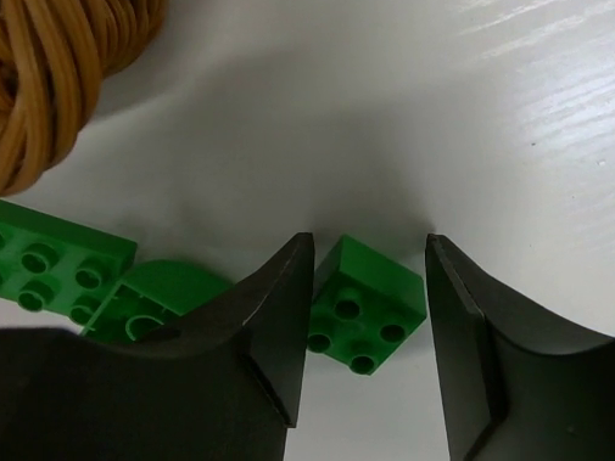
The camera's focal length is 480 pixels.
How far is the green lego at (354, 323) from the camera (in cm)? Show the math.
Real span ≈ 3.4 cm
Edge pixels: (335, 358), (390, 261)
Span in pixels = sqrt((390 - 335)^2 + (358 - 261)^2) = 112 px
Depth = focal length * real span / span in pixels = 480 * 3.4 / 112 = 14.6 cm
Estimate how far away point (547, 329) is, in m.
0.077
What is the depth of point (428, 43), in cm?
12.4
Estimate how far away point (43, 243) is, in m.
0.143
